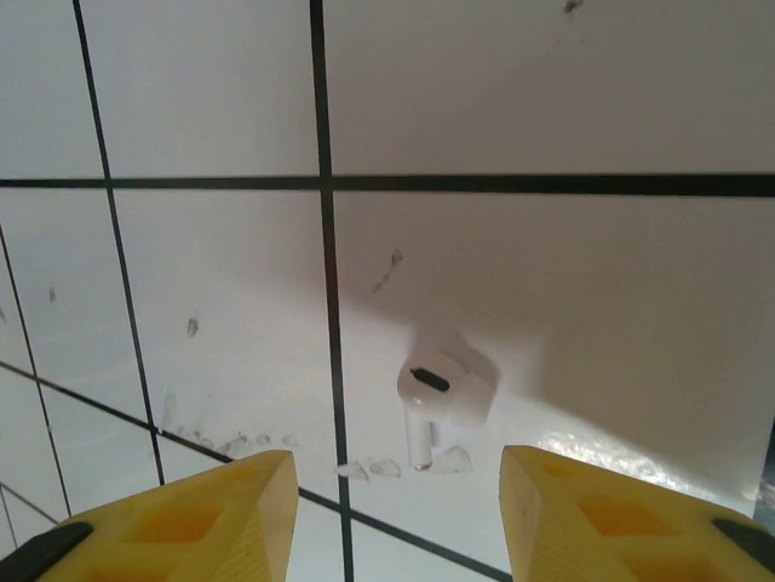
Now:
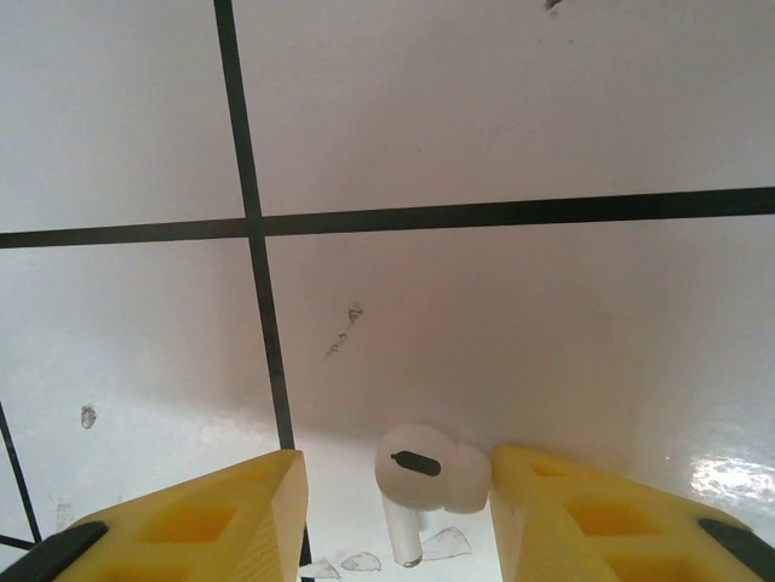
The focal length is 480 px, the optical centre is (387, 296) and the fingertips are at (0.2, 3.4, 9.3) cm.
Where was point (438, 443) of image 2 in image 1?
[450, 369]
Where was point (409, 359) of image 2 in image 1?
[435, 299]
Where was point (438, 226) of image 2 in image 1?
[465, 190]
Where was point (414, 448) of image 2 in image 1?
[430, 367]
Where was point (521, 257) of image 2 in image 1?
[529, 222]
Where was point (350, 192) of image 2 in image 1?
[400, 159]
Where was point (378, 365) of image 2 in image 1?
[410, 303]
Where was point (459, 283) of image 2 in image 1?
[479, 239]
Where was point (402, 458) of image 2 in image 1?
[419, 374]
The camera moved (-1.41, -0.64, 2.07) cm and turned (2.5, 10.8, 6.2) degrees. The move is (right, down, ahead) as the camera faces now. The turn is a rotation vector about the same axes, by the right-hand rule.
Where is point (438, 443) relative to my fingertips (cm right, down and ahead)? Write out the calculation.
In image 1: (450, 369)
Lens distortion: small
Corrected for the turn = (450, 369) rotated by (-2.5, -10.8, -6.2) degrees = (368, 388)
Disparity in x = 368 - 438 = -70 px
Pixels from centre = 368 - 387 = -19 px
Depth = (focal length * move right - pixels from centre * move ahead) / disparity = (480 * (-1.41) - (-19) * 2.07) / (-70) = (-676.8 - (-39.33)) / (-70) = -637.47 / (-70) = 9.1 cm
Right of the camera = (x - centre x) * depth / focal length = (438 - 387) * 9.1 / 480 = 1.0 cm
Down from the camera = (y - centre y) * depth / focal length = (443 - 296) * 9.1 / 480 = 2.8 cm
From the fingertips = (right, down, depth) - fingertips = (1.0, 2.8, 9.1) - (0.2, 3.4, 9.3) = (0.8, -0.6, -0.2) cm
If I closed now, would that point be between the fingertips? yes
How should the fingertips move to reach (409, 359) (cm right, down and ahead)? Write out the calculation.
In image 1: (435, 299)
Lens distortion: small
Corrected for the turn = (435, 299) rotated by (-2.5, -10.8, -6.2) degrees = (346, 320)
Disparity in x = 346 - 409 = -63 px
Pixels from centre = 346 - 387 = -41 px
Depth = (focal length * move right - pixels from centre * move ahead) / disparity = (480 * (-1.41) - (-41) * 2.07) / (-63) = (-676.8 - (-84.87)) / (-63) = -591.93 / (-63) = 9.4 cm
Right of the camera = (x - centre x) * depth / focal length = (409 - 387) * 9.4 / 480 = 0.4 cm
Down from the camera = (y - centre y) * depth / focal length = (359 - 296) * 9.4 / 480 = 1.2 cm
From the fingertips = (right, down, depth) - fingertips = (0.4, 1.2, 9.4) - (0.2, 3.4, 9.3) = (0.2, -2.2, 0.1) cm
If I closed now, would that point be between the fingertips? no
